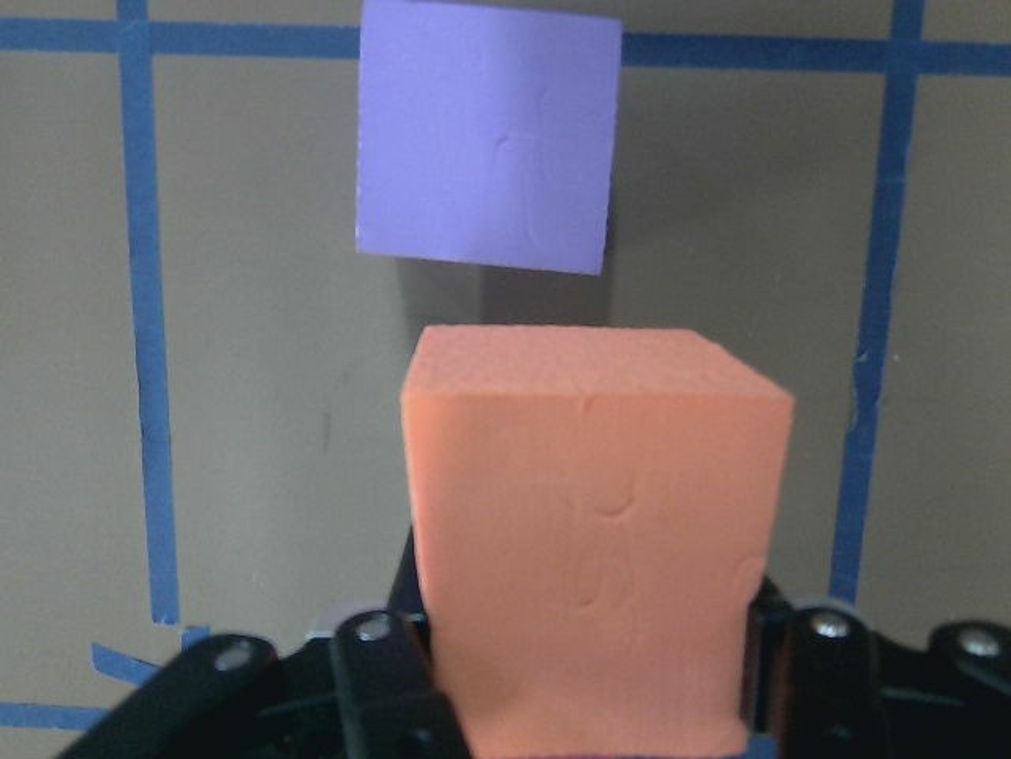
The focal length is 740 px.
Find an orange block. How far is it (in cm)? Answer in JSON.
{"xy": [594, 467], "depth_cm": 10.9}
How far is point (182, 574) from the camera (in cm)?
26.1
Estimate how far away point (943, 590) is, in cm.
25.9
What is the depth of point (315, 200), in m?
0.237
